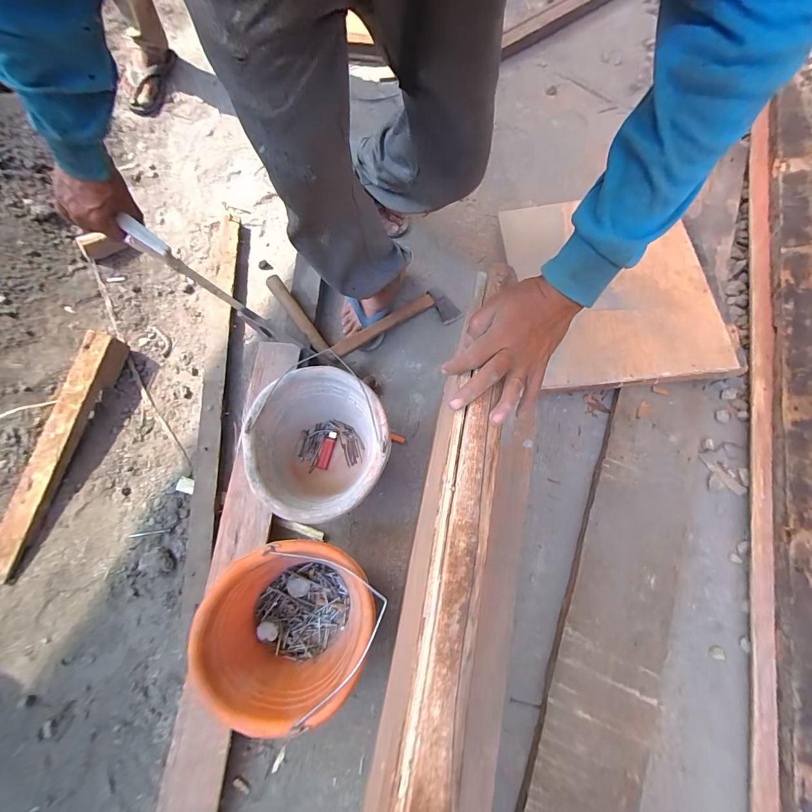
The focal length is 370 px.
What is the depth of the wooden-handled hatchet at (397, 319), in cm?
85.2
